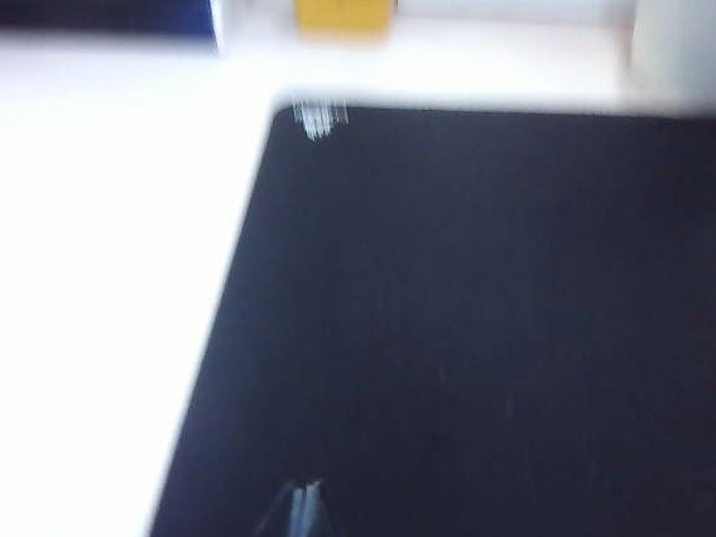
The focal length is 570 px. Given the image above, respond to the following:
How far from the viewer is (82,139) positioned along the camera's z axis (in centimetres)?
29.2

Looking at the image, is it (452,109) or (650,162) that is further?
(452,109)

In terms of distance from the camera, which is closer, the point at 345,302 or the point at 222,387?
the point at 222,387

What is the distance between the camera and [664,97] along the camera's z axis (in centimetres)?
31.6

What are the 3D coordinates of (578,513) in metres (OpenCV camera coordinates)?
(0.064, 0.071, 0.168)

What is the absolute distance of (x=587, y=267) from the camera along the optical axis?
23.3 cm

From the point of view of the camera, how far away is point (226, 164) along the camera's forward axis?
0.28m

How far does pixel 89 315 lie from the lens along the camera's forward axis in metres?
0.22

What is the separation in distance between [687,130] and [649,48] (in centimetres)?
5.1

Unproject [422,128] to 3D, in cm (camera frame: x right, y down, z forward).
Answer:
(3.4, -7.3, 29.9)

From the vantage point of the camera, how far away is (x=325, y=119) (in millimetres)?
304

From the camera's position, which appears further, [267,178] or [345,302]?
[267,178]

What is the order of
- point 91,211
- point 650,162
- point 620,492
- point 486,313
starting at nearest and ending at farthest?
point 620,492
point 486,313
point 91,211
point 650,162

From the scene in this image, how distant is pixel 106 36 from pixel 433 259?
0.25 metres

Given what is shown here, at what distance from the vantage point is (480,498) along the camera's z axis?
17.0 cm

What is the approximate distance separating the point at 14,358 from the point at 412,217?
162mm

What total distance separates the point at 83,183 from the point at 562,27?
31.1 centimetres

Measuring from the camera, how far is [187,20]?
338mm

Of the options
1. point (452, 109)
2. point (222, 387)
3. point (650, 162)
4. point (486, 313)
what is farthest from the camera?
point (452, 109)

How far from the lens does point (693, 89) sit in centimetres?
30.0

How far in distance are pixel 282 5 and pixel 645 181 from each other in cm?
26.8

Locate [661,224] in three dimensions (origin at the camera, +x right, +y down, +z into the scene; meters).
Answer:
(0.132, -0.019, 0.251)

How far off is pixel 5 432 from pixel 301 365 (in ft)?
0.32
